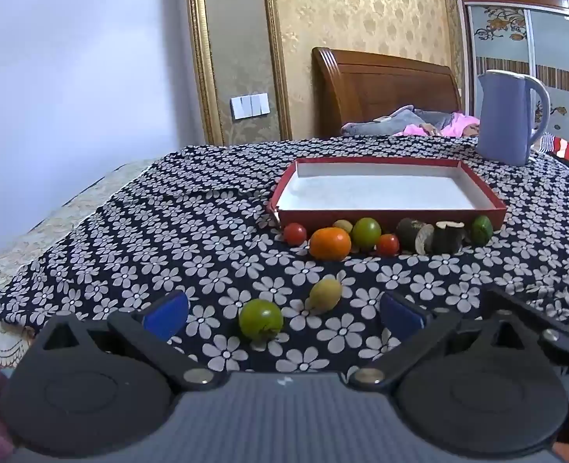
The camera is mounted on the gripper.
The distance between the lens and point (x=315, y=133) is 1.426 m.
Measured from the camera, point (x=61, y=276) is 0.300 m away.
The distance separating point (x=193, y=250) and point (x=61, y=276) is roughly 0.193 m.
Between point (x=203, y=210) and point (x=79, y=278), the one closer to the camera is point (x=79, y=278).
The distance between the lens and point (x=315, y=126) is 1.412 m.
